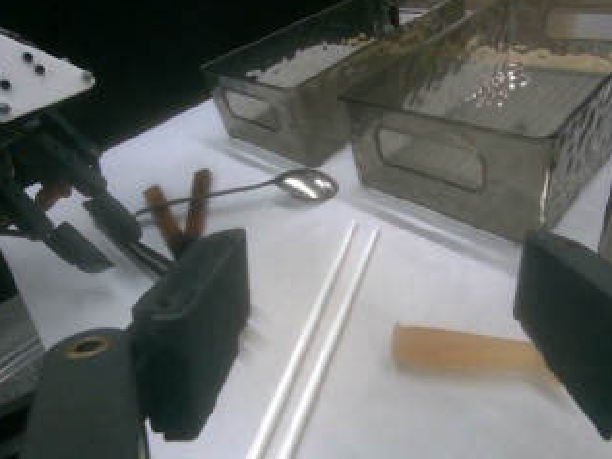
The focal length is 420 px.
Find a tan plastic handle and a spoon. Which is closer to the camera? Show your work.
Tan plastic handle: at (428, 347), depth ~ 20.4 cm
Spoon: at (308, 184), depth ~ 35.9 cm
Compare the depths: 20.4 < 35.9
Closer to the camera: tan plastic handle
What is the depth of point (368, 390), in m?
0.208
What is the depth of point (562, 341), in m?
0.083
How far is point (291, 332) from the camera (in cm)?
24.5
